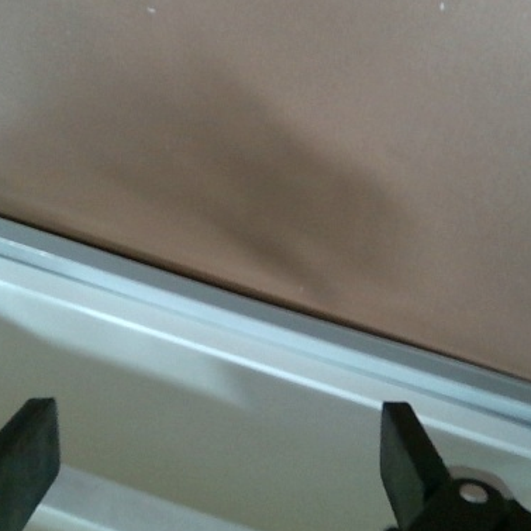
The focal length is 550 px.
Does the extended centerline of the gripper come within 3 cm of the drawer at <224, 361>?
yes
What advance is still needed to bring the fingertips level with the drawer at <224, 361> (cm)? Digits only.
2.8
